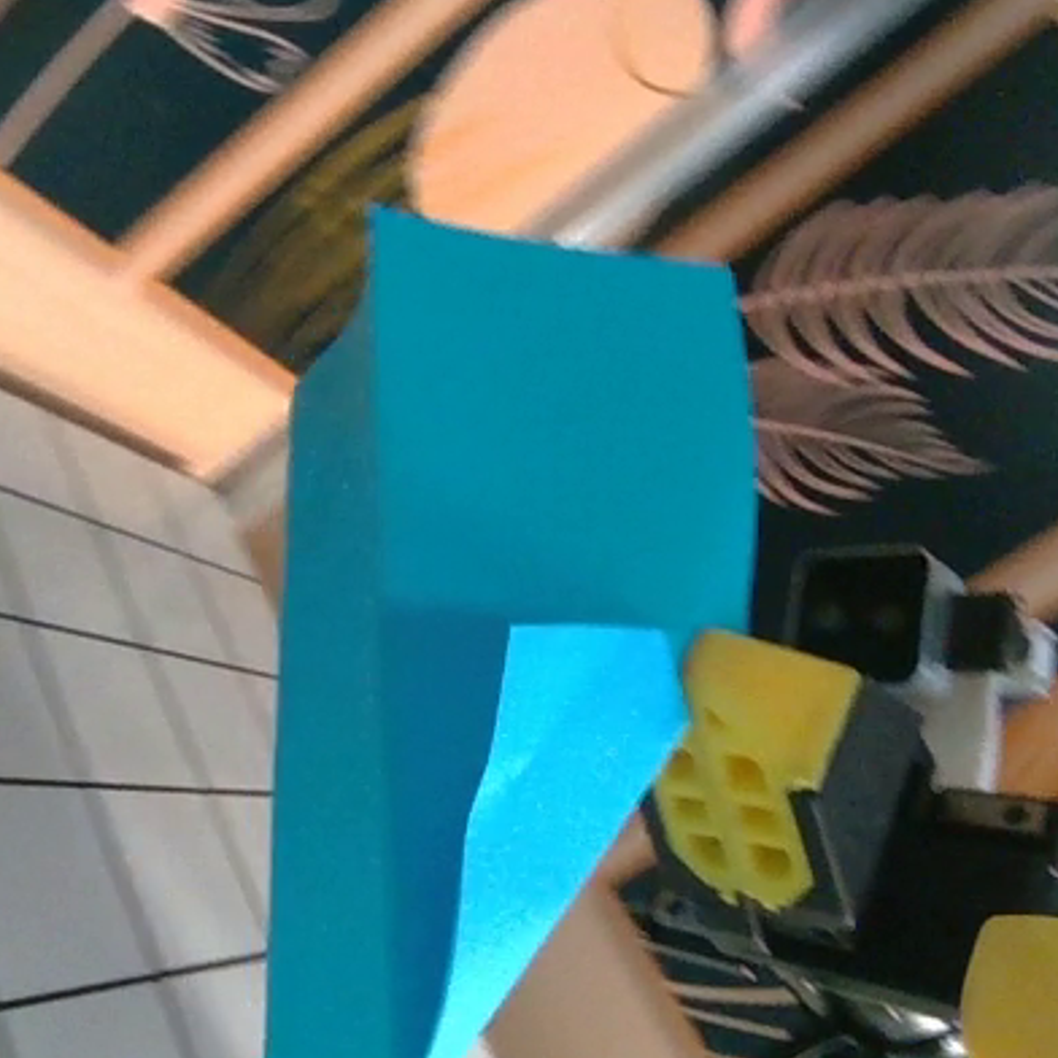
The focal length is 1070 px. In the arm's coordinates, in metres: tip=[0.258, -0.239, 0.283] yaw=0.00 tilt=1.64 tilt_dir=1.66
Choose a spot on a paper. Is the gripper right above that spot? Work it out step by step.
Paper: at (522, 506)
Where the gripper would land: left of the picture
Offset right in the picture ≈ 0.011 m
Offset up in the picture ≈ 0.146 m
Picture right, in the arm's axes = (cos(yaw), sin(yaw)) = (cos(0.00), sin(0.00)) = (1.000, 0.000)
Picture up, in the arm's axes = (-sin(yaw), cos(yaw)) = (0.000, 1.000)
Move = offset right × picture right + offset up × picture up = 0.011 × (1.000, 0.000) + 0.146 × (0.000, 1.000) = (0.011, 0.146) m
Target = tip + move = (0.258, -0.239) + (0.011, 0.146) = (0.269, -0.093) m
Distance to move = √(0.011² + 0.146²) = 0.146 m
Lined up (within 0.02 m)? 0.146 ≥ 0.02, so no
